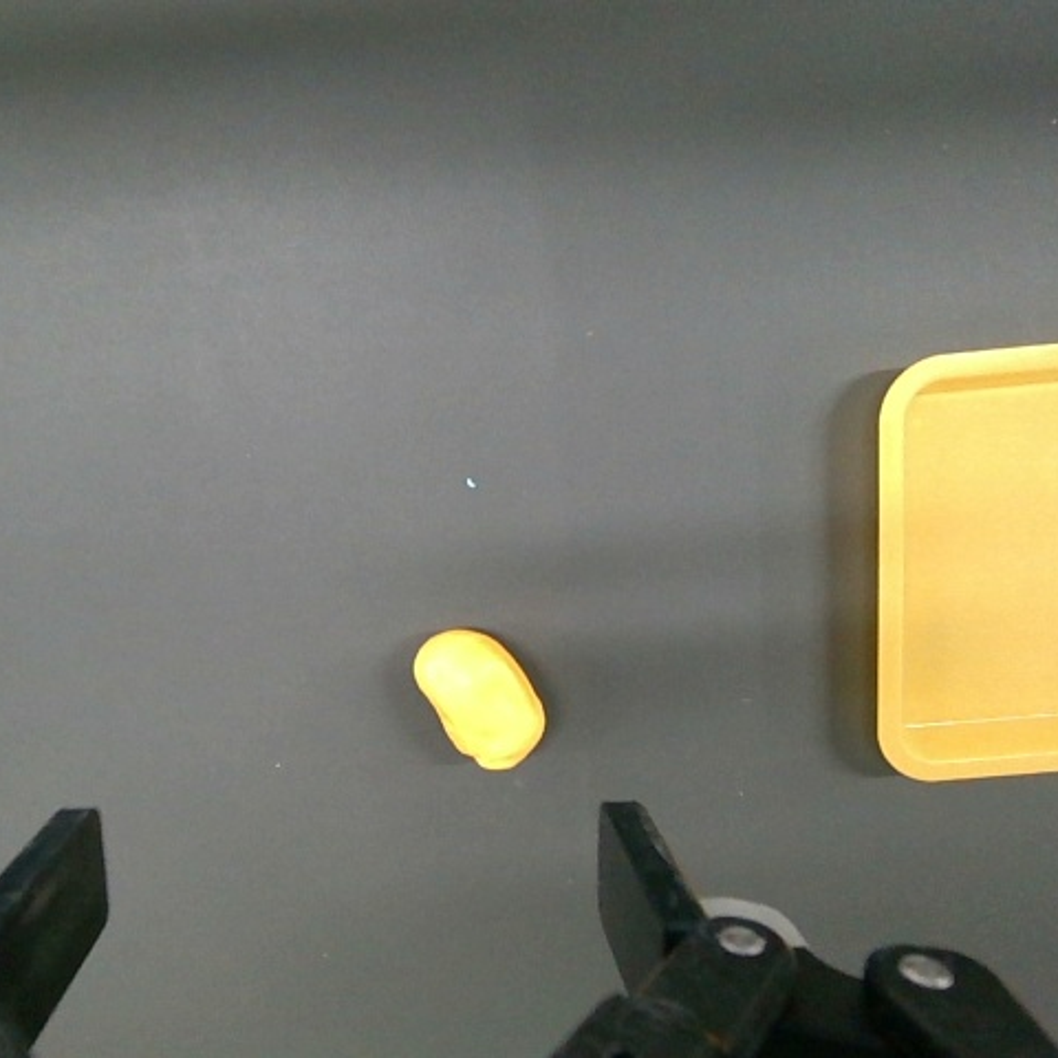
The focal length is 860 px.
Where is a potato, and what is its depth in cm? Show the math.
Location: (483, 699)
Opposite edges: (443, 634), (521, 762)
Apparent size = √((521 − 443)² + (762 − 634)²) = 150 px
True size ≈ 8.9 cm
Depth = focal length × true size / apparent size = 860 × 8.9 / 150 = 51.0 cm
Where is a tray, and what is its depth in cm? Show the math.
Location: (999, 552)
Opposite edges: (990, 351), (990, 776)
Apparent size = 776 − 351 = 425 px
True size ≈ 26.0 cm
Depth = focal length × true size / apparent size = 860 × 26.0 / 425 = 52.6 cm
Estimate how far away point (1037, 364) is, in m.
0.492
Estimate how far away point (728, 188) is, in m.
0.499
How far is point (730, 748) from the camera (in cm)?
55.7
